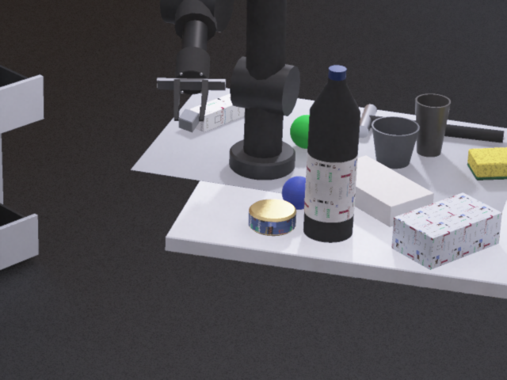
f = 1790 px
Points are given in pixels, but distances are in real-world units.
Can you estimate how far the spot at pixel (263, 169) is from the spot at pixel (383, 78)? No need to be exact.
About 2.7 metres.

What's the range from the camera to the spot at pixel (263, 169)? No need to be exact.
About 3.3 metres.

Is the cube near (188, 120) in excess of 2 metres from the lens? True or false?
True.

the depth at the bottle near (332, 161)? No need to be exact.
About 3.1 metres.

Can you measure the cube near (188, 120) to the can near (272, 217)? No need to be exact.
About 0.3 metres.

